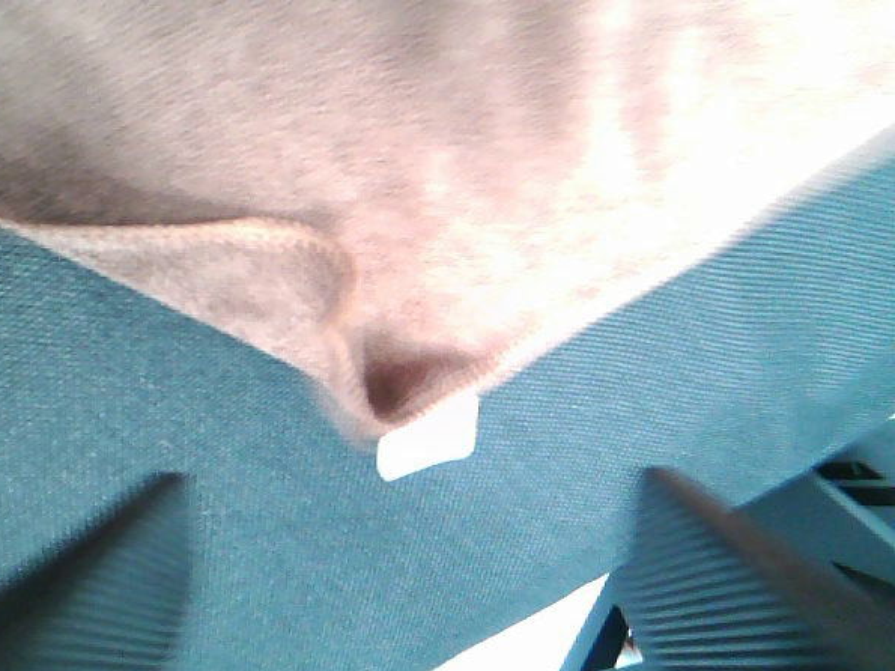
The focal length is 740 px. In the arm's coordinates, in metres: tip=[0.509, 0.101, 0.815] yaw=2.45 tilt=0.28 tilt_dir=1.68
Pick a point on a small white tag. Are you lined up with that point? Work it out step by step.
Small white tag: at (441, 437)
Spot straight below the gripper: (344, 291)
Offset right in the picture ≈ 0.029 m
Offset up in the picture ≈ -0.052 m
Picture right, in the arm's axes = (cos(yaw), sin(yaw)) = (cos(2.45), sin(2.45)) = (-0.770, 0.638)
Picture up, in the arm's axes = (-sin(yaw), cos(yaw)) = (-0.638, -0.770)
Move = offset right × picture right + offset up × picture up = 0.029 × (-0.770, 0.638) + (-0.052) × (-0.638, -0.770) = (0.011, 0.059) m
New position = tip + move = (0.509, 0.101) + (0.011, 0.059) = (0.520, 0.160) m
Length of the move = √(0.011² + 0.059²) = 0.060 m
Lined up (within 0.02 m)? 0.060 ≥ 0.02, so no
